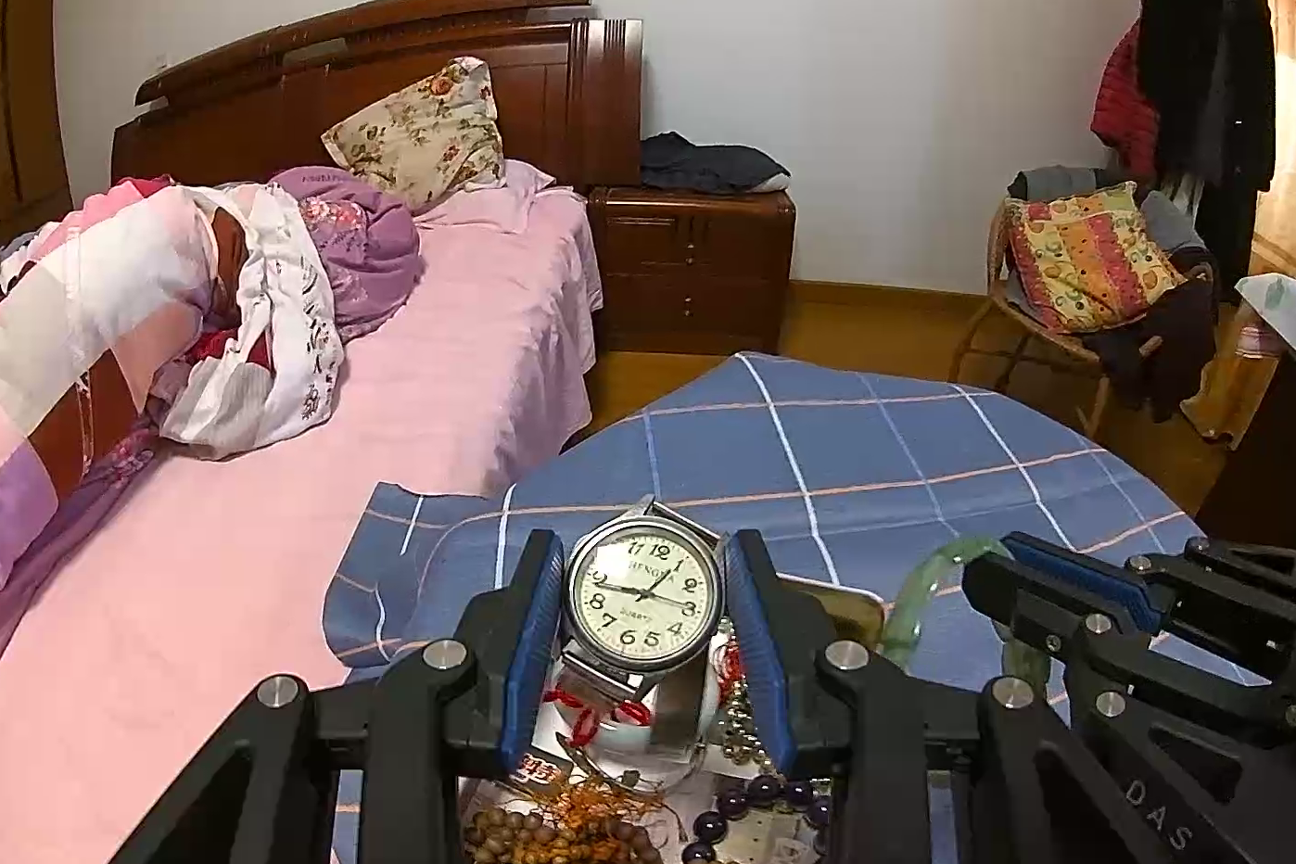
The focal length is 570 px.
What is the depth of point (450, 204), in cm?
123.4
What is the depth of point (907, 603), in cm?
13.0
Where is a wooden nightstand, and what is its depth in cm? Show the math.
Location: (693, 272)
Edge pixels: (687, 353), (692, 193)
Size in pixels = √((692 − 687)² + (353 − 193)²) = 160 px
Actual size ≈ 44.1 cm
Depth = focal length × actual size ÷ size in pixels = 570 × 44.1 ÷ 160 = 157.1 cm
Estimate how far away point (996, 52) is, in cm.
138.3
